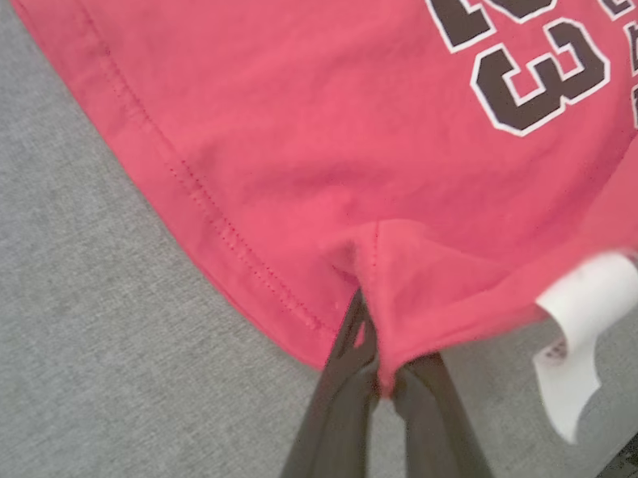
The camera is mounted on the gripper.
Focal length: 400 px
The point at <95, 341> has a depth from the camera of 13.9 centimeters.
The point at <26, 90> has a depth from the camera of 15.5 centimeters.
The point at <214, 41> has a depth from the camera of 16.6 centimeters.
